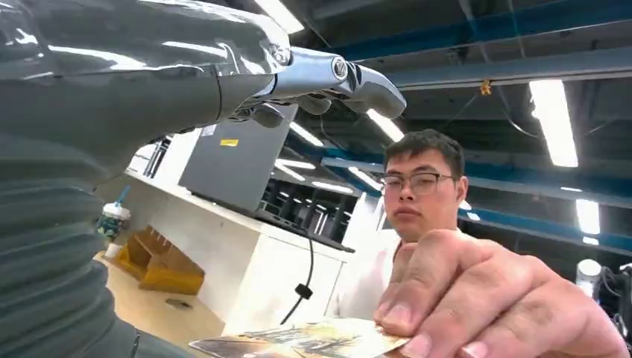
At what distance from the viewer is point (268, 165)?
49.9 cm

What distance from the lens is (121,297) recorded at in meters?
0.642

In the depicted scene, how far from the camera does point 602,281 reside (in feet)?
4.545
